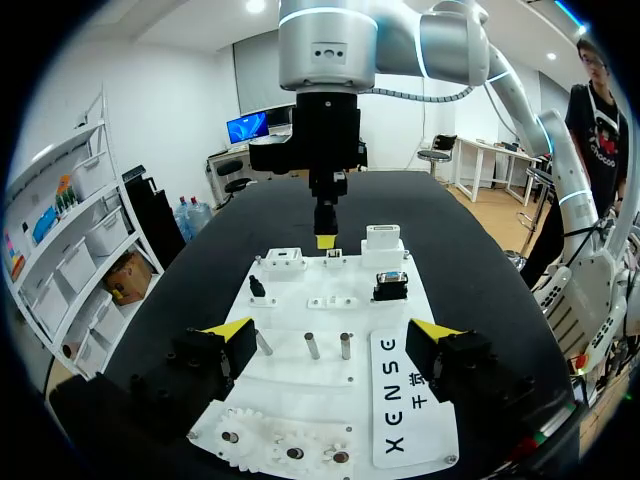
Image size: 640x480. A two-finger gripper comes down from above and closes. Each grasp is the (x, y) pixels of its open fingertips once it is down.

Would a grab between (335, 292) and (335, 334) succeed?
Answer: No

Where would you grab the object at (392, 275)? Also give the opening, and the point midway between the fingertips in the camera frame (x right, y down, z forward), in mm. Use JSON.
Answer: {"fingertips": [[359, 293], [417, 287]], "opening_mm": 71, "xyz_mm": [70, 55, 238]}

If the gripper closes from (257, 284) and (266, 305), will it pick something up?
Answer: Yes

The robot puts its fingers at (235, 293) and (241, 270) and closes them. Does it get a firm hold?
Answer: No

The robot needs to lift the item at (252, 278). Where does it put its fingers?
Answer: [[258, 310], [263, 281]]

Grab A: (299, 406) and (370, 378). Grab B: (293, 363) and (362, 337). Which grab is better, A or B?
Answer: B

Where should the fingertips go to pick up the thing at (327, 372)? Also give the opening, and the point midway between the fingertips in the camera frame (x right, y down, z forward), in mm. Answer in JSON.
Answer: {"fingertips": [[301, 365], [359, 346]], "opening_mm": 57, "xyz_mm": [1, 103, 174]}

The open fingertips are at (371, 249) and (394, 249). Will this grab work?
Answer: No

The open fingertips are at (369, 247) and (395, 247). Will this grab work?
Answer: No

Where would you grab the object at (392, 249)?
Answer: [[351, 248], [412, 246]]

